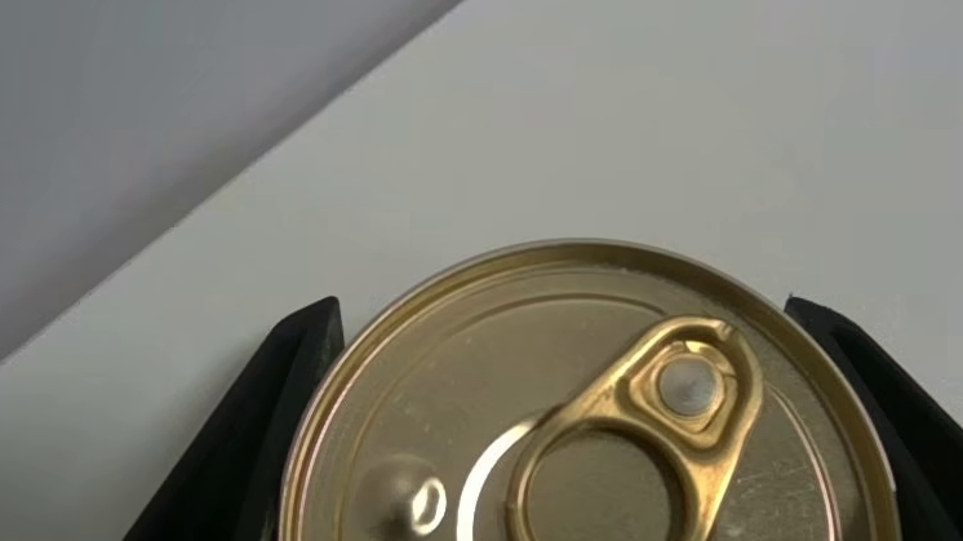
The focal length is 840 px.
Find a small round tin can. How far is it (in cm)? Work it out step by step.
Pixel: (591, 522)
Opposite edges: (276, 522), (898, 513)
Apparent size = sqrt((898 - 276)**2 + (522 - 513)**2) = 622 px
Real size ~ 6.5 cm
Depth = focal length * real size / apparent size = 840 * 6.5 / 622 = 8.8 cm
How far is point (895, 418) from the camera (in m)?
0.10
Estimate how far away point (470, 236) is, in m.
0.15
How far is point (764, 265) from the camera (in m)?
0.15
